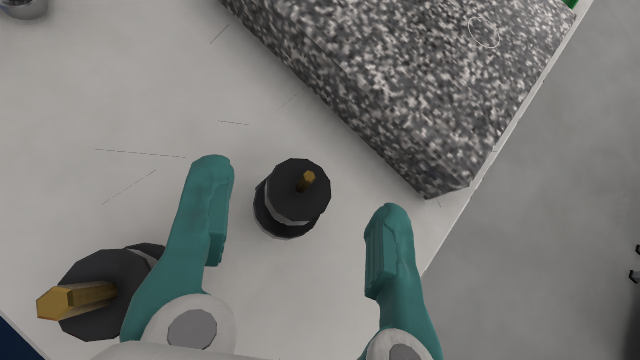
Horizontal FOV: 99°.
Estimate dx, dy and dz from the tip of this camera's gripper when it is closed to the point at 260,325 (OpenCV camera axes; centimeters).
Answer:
(-3.9, 10.4, 9.1)

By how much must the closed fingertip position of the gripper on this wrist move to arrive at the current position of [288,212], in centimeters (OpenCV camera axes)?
(-0.9, 0.7, 1.8)

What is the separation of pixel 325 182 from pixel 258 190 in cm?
5.2

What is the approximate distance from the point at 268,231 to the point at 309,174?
66mm

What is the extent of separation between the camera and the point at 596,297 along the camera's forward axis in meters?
1.344

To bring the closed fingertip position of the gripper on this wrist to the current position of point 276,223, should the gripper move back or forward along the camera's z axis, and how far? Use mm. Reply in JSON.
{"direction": "forward", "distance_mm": 54}

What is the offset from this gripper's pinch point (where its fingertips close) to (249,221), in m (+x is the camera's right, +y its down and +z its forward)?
(-0.053, 0.026, 0.111)

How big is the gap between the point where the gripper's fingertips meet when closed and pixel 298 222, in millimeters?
28

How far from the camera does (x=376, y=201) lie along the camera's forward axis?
0.892 ft

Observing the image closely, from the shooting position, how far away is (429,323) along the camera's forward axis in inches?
3.17

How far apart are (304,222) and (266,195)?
0.98 inches

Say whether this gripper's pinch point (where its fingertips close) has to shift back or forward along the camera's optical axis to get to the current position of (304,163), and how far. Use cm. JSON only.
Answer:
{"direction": "forward", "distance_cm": 2.8}

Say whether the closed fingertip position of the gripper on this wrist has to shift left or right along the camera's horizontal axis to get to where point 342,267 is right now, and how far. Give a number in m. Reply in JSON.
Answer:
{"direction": "right", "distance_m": 0.027}

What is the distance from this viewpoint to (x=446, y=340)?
107.9 cm

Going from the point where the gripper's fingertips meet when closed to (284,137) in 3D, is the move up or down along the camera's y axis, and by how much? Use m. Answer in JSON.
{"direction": "up", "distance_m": 0.050}

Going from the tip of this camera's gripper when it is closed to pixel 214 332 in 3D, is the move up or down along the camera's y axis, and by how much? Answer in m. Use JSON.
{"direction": "down", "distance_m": 0.023}

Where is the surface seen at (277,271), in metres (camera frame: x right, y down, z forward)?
(-0.035, 0.076, 0.228)

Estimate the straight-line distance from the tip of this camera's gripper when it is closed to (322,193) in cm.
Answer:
2.7

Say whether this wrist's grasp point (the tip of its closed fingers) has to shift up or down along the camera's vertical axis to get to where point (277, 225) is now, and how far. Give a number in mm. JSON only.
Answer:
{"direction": "down", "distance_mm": 20}

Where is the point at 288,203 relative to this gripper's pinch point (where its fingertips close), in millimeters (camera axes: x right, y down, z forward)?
(-9, 3, 19)
